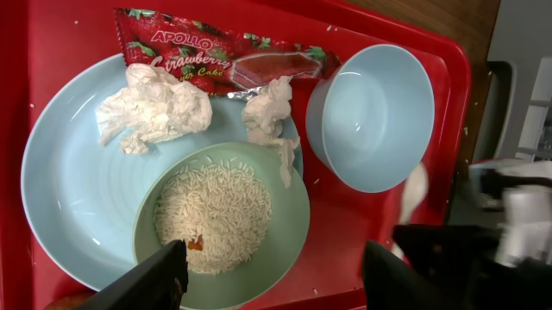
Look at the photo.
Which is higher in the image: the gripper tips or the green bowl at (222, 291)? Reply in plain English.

The gripper tips are higher in the image.

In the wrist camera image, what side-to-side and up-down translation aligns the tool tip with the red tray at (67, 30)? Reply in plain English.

Needs 12.8 centimeters left and 6.7 centimeters up to point at the red tray.

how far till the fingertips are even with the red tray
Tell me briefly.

Around 11.6 centimeters to go.

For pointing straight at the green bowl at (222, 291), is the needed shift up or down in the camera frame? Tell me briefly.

Go down.

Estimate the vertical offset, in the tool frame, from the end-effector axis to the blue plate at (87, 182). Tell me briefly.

It's 2.6 centimeters down.

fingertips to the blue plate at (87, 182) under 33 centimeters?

yes

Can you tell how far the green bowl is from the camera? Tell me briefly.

It's roughly 20.4 centimeters from the lens.

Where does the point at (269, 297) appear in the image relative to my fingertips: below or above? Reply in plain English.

In the image, the point at (269, 297) is below the fingertips.

